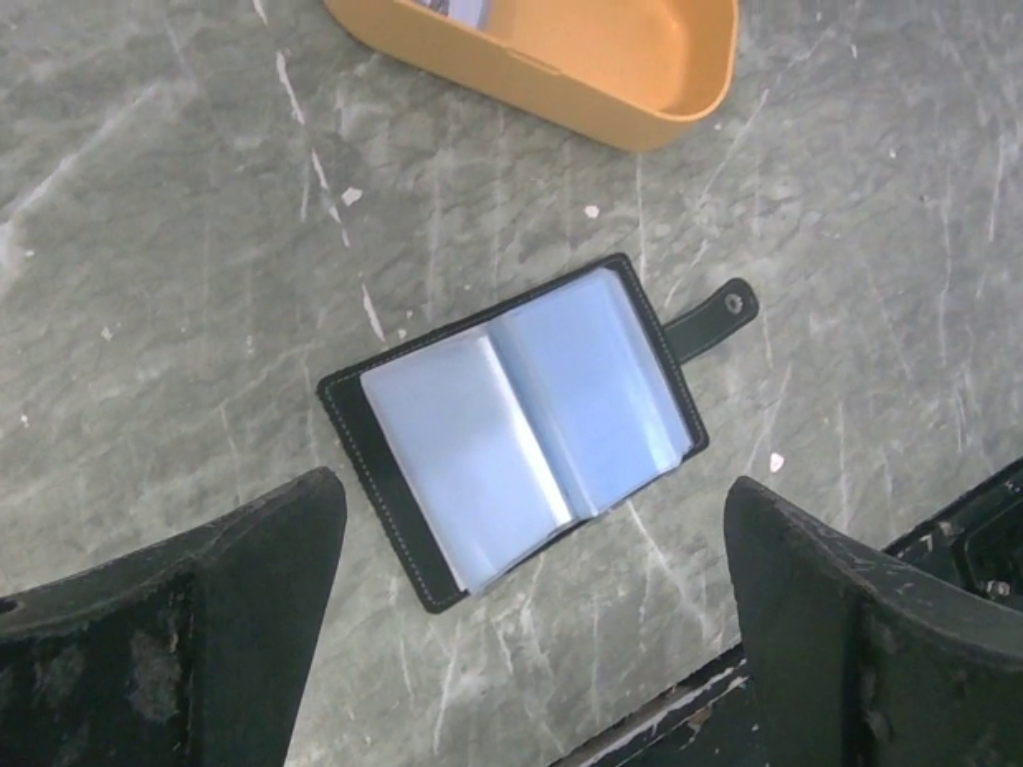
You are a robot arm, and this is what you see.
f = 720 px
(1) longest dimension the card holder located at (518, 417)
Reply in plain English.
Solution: The estimate for the length of the card holder located at (518, 417) is 18.9 cm.
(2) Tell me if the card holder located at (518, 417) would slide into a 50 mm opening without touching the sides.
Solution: No
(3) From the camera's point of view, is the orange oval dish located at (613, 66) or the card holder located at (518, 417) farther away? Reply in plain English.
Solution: Of the card holder located at (518, 417) and the orange oval dish located at (613, 66), the camera is farther from the orange oval dish.
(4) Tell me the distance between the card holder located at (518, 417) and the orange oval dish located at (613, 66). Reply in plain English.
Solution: Taking depth into account, the card holder located at (518, 417) and the orange oval dish located at (613, 66) are 18.5 cm apart.
